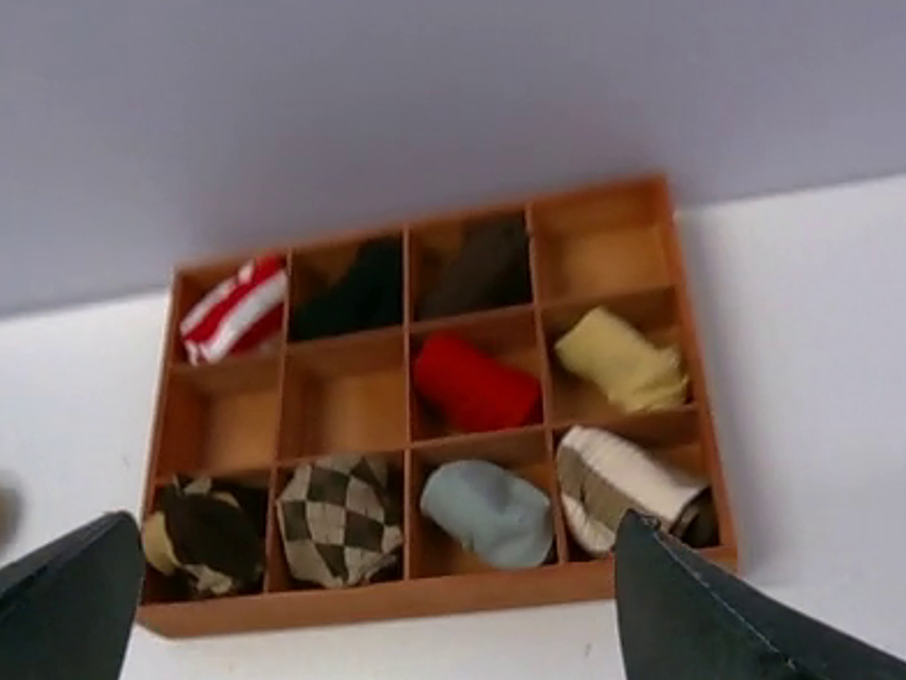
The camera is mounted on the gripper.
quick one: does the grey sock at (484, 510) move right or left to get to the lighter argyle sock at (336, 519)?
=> Left.
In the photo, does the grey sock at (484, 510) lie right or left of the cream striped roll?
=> Left.
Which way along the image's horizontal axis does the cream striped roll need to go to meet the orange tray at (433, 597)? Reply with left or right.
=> Left.
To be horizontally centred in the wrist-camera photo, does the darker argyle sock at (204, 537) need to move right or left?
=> Right.
